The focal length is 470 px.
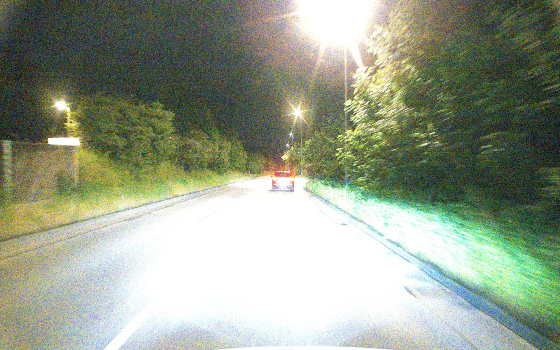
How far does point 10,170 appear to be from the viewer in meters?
11.6

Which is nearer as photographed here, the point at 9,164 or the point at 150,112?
the point at 9,164

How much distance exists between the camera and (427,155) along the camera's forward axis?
35.4 feet

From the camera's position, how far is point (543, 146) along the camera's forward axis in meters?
7.56

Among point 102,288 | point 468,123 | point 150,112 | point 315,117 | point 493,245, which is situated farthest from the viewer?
point 315,117

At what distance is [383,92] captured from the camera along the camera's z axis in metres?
13.8

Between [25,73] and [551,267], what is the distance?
182 ft

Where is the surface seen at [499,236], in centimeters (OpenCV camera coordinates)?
(272, 77, 596)

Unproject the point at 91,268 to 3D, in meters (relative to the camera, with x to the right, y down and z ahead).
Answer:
(-3.09, 1.47, 7.53)

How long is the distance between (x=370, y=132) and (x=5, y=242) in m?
7.92

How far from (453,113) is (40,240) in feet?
29.2

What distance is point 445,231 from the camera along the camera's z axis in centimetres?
751

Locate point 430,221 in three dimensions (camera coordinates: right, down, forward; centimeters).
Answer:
(259, 83, 834)

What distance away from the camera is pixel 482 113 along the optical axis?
889cm

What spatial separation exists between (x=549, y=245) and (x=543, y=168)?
1.94 metres

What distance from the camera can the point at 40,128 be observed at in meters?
46.9

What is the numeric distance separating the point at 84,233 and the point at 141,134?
1224 cm

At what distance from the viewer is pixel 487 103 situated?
7.75 meters

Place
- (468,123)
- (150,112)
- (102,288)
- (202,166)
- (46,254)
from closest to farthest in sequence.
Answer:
(102,288) → (468,123) → (46,254) → (150,112) → (202,166)

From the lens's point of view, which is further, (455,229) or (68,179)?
(68,179)

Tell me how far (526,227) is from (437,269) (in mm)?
1530

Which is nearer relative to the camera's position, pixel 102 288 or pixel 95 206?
pixel 102 288

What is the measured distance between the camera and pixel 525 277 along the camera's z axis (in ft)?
15.6
